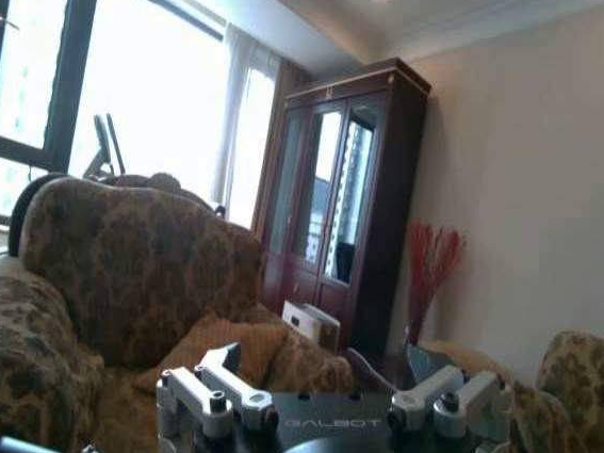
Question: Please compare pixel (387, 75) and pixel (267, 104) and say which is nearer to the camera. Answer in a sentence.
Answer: In the depth comparison of pixel (387, 75) and pixel (267, 104), the closer one is pixel (387, 75).

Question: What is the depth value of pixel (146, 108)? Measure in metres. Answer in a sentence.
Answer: The camera is separated from pixel (146, 108) by 3.56 meters.

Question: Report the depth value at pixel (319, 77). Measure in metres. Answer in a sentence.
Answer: Measured from the camera, pixel (319, 77) is 3.98 meters away.

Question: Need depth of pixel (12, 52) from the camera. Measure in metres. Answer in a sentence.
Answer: In this image, the depth of pixel (12, 52) is roughly 3.02 meters.

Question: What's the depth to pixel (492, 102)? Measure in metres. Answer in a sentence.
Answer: Pixel (492, 102) is at a depth of 2.37 meters.

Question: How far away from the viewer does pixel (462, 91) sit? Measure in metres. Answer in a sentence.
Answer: In this image, the depth of pixel (462, 91) is roughly 2.58 meters.

